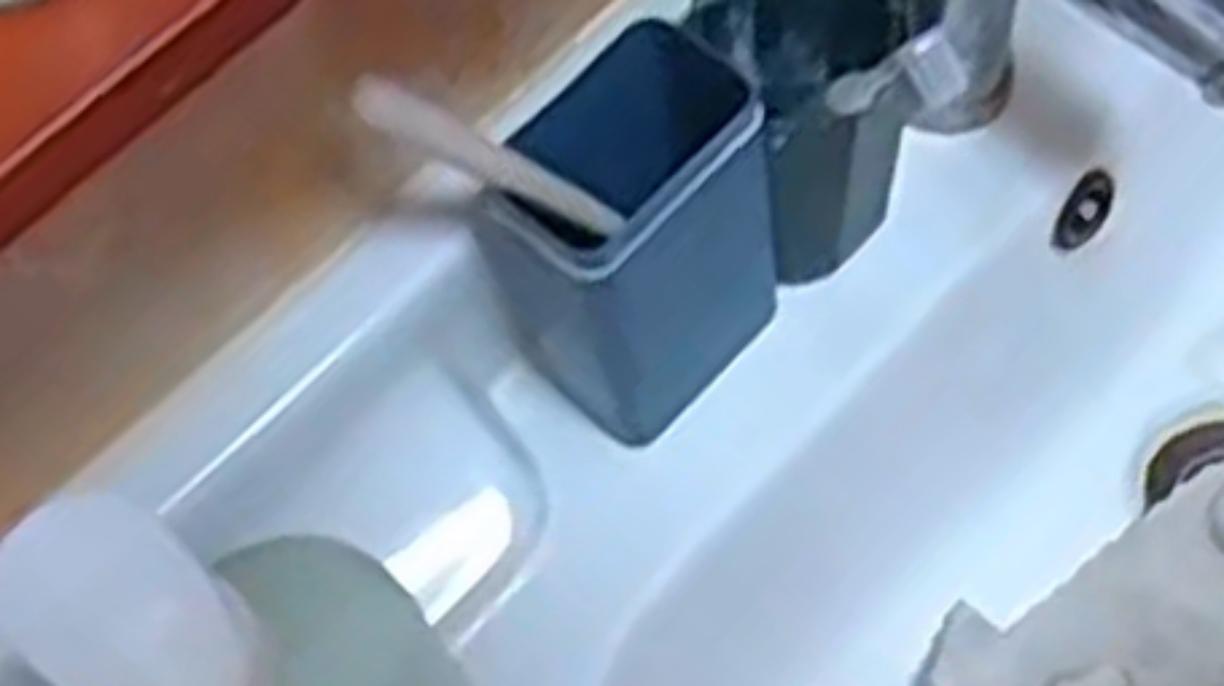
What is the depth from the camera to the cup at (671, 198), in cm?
50.0
